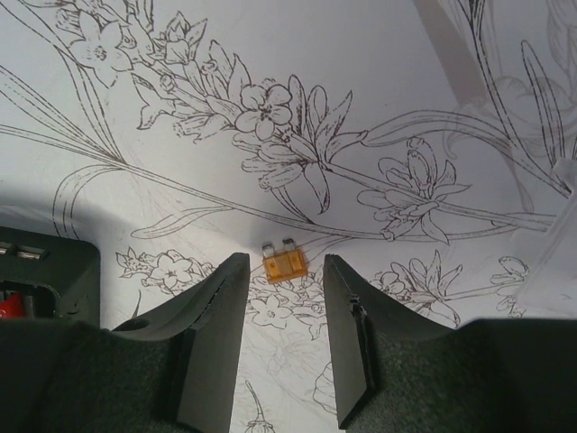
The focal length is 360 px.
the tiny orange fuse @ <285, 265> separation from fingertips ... 0.5 inches
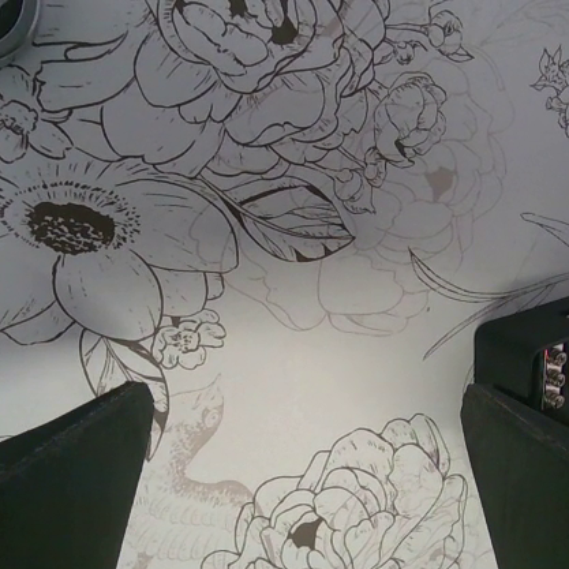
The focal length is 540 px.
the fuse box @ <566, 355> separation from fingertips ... 5.3 inches
